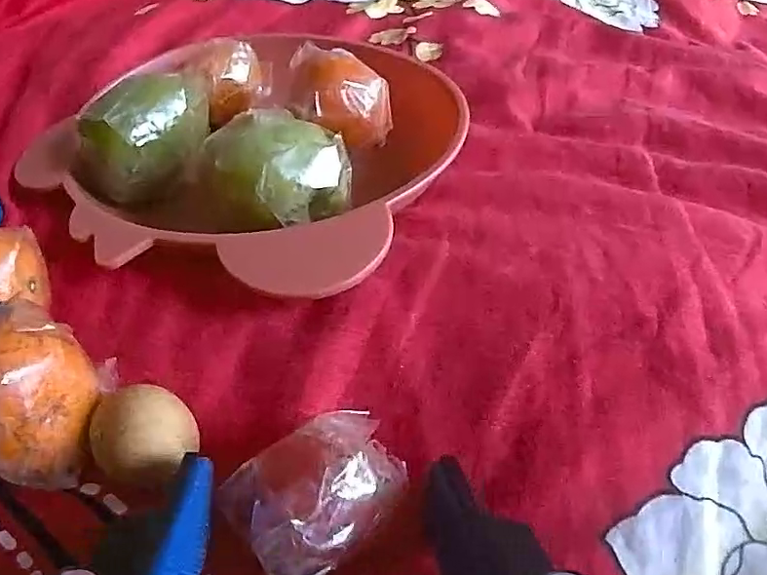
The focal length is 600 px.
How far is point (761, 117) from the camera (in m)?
0.21
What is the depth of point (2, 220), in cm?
19.8
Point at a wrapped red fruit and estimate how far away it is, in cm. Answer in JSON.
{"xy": [317, 511], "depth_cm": 10.3}
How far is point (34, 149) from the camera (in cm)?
21.4
